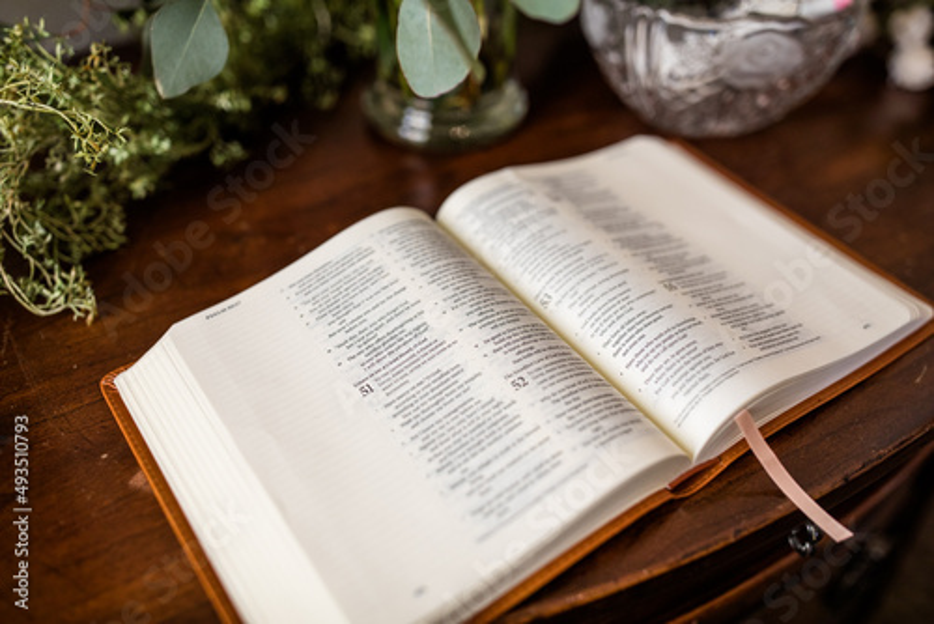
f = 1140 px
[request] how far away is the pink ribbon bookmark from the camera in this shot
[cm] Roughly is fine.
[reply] 49 centimetres
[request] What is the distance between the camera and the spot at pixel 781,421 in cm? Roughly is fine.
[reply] 51 centimetres
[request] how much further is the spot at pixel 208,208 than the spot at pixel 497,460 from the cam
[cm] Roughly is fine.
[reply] 16 centimetres
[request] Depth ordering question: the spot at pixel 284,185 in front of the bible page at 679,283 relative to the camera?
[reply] No
